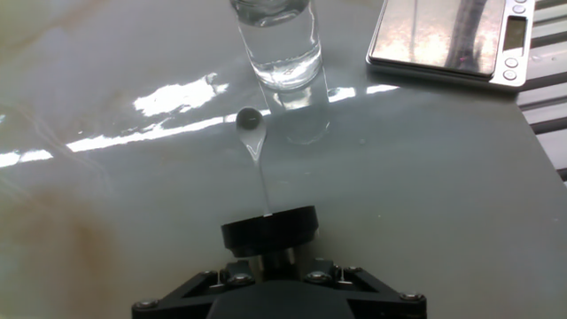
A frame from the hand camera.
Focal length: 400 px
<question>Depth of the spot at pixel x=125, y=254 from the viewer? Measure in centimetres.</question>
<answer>31.9 centimetres</answer>
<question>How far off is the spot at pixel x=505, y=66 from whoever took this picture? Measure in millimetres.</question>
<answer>324 millimetres</answer>
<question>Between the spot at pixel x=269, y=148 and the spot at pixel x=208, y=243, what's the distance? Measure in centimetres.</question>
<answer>9.2 centimetres</answer>
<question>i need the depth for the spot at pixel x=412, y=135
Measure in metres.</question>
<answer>0.323 metres</answer>
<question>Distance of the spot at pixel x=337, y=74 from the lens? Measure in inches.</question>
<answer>14.3 inches</answer>
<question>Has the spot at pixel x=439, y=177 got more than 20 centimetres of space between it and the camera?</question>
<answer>yep</answer>
